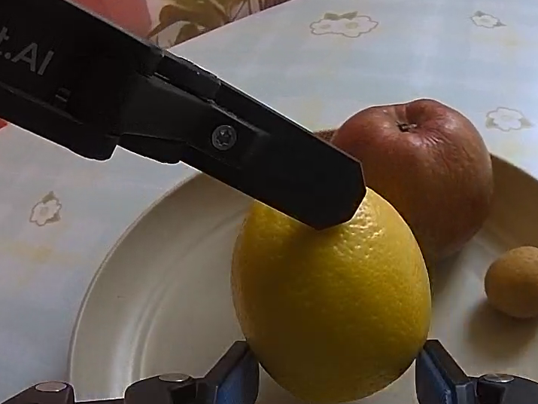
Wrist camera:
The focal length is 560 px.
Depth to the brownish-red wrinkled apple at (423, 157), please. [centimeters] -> The brownish-red wrinkled apple at (423, 157) sits about 19.0 centimeters away.
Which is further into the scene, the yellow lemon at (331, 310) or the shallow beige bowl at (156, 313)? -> The shallow beige bowl is the farther one.
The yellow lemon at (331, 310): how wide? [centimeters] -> Just about 4.7 centimeters.
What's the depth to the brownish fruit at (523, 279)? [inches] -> Somewhere near 7.6 inches.
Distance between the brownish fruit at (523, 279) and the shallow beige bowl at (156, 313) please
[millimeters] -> Approximately 141 millimeters.
